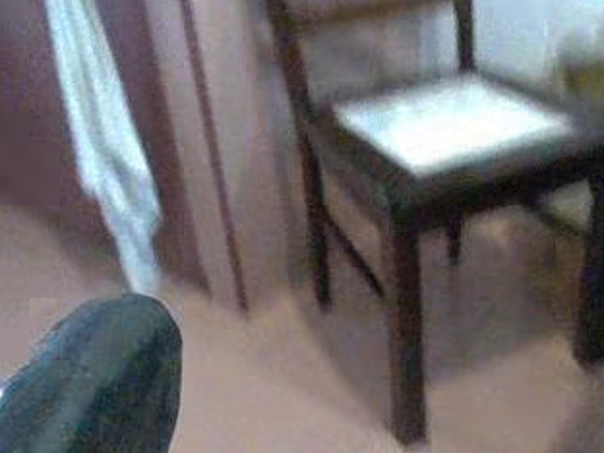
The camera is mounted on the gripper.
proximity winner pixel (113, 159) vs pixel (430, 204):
Pixel (430, 204)
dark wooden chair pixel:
(430, 122)
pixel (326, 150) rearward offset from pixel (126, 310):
1003 mm
